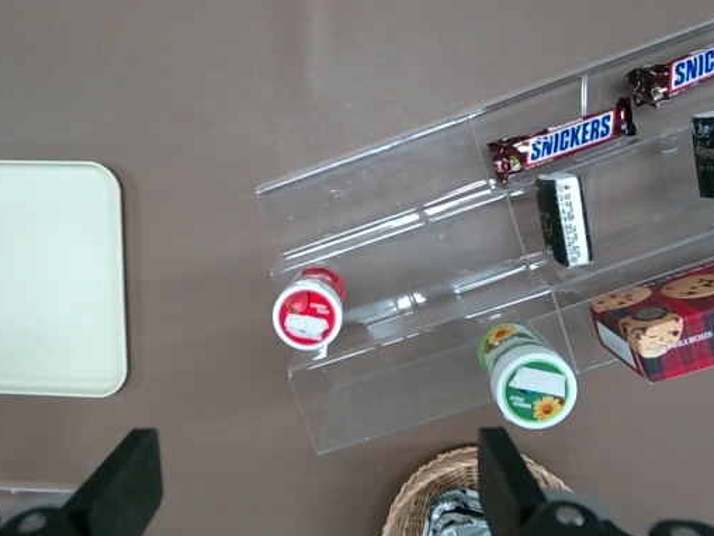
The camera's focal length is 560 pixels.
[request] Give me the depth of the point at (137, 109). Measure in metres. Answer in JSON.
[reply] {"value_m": 0.561}
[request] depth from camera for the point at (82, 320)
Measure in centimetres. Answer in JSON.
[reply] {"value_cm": 60.5}
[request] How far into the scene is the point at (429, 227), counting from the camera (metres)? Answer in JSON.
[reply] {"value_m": 0.557}
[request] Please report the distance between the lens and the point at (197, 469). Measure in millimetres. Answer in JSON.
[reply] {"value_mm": 627}
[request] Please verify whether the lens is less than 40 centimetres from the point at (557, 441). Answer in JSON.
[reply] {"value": false}
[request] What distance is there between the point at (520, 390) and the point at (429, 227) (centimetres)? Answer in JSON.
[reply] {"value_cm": 23.7}
